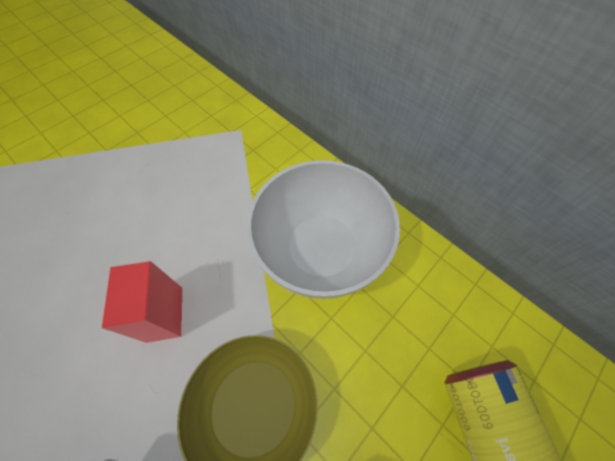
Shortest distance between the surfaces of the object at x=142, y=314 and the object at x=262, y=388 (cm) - 3.5 cm
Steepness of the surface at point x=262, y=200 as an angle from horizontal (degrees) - 79 deg
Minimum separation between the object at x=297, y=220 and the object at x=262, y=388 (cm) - 3.6 cm
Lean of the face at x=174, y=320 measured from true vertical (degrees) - 0 deg
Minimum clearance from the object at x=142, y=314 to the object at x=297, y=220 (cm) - 6.9 cm
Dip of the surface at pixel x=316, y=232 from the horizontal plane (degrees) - 0 deg
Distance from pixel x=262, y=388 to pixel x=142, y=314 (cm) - 10.5 cm
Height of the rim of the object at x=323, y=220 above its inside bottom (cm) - 4.9 cm
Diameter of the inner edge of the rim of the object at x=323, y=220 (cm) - 12.0 cm
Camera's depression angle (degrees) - 63 deg
